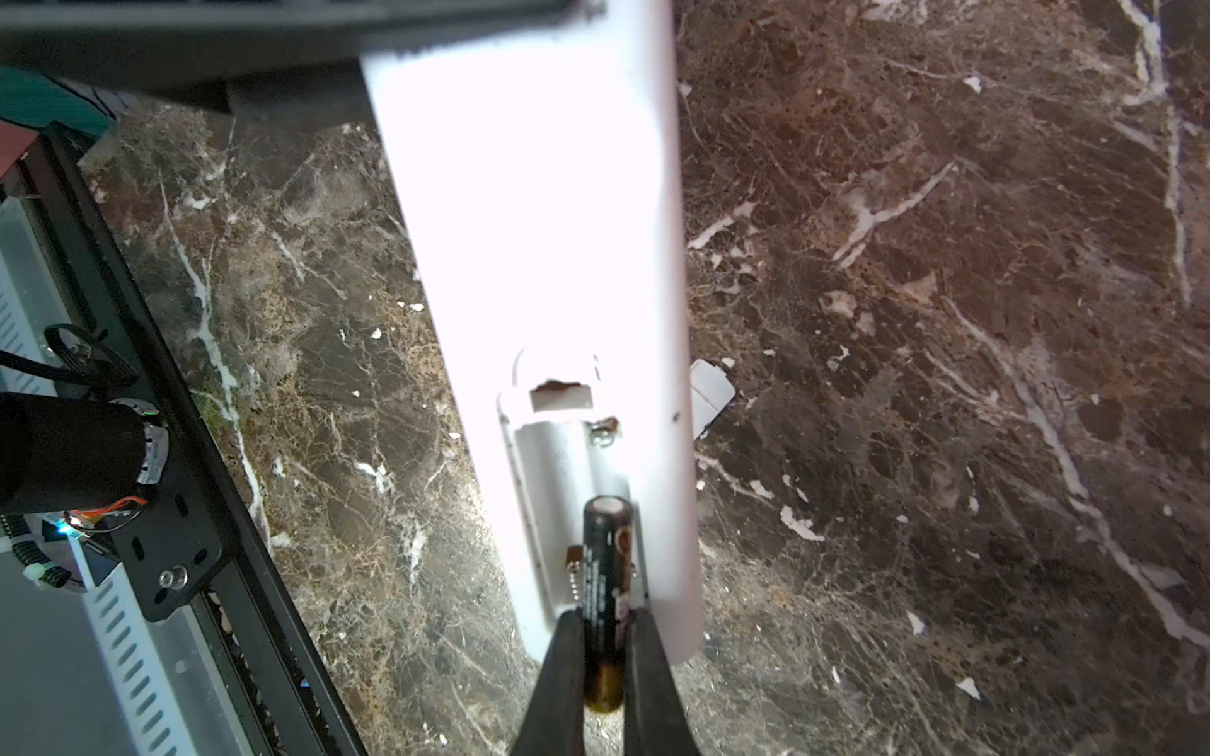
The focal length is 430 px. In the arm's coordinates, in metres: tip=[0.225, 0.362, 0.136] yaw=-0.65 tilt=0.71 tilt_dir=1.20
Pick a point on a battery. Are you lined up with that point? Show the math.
Battery: pixel (607, 513)
Spot straight below the gripper: (652, 554)
Error right in the image ~ 0.006 m (as if seen from straight overhead; perspective puts the point's pixel left of the landing spot)
Error up in the image ~ 0.025 m
Image right, in the arm's axes = (cos(yaw), sin(yaw)) = (cos(-0.65), sin(-0.65)) = (0.796, -0.605)
Image up, in the arm's axes = (-sin(yaw), cos(yaw)) = (0.605, 0.796)
Move = error right * image right + error up * image up = 0.006 * (0.796, -0.605) + 0.025 * (0.605, 0.796) = (0.020, 0.016) m
Goal = tip + move = (0.225, 0.362) + (0.020, 0.016) = (0.245, 0.378) m
Distance to move = sqrt(0.020**2 + 0.016**2) = 0.026 m
Lined up (within 0.02 m)? 0.026 >= 0.02, so no
